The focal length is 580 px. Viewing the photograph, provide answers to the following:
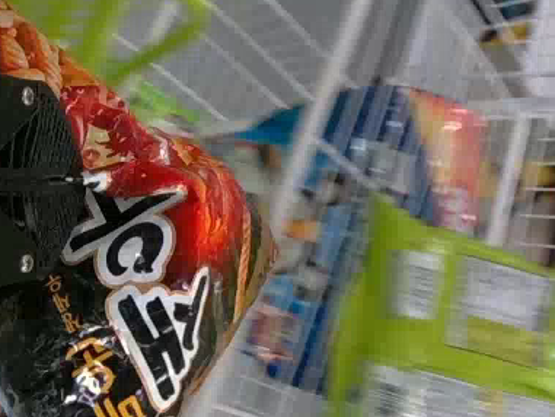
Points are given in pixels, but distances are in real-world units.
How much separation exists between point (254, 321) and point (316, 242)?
0.084 meters

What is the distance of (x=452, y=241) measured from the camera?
0.373 meters

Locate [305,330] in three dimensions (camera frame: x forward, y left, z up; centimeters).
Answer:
(46.8, -2.2, -9.7)

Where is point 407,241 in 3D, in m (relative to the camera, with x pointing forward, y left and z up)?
(0.369, -0.083, -0.021)

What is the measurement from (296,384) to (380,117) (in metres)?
0.230

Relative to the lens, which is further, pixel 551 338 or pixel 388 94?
pixel 388 94

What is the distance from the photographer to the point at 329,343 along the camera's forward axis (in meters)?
0.457

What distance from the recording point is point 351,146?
48.5 centimetres

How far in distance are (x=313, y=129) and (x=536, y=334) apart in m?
0.190

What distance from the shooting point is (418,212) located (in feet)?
1.573

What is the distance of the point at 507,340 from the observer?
0.359 m

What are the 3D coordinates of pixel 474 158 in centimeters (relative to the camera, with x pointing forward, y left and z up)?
(51.2, -17.6, 4.5)

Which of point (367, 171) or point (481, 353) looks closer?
point (481, 353)

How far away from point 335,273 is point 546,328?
0.531 feet

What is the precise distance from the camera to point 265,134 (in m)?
0.548

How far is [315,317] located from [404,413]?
13.2cm

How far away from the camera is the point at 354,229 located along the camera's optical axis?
0.473 meters

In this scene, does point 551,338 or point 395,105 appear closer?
point 551,338

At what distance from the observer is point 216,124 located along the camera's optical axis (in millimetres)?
871

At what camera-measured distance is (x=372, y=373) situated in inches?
13.94

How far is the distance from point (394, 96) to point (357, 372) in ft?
0.788
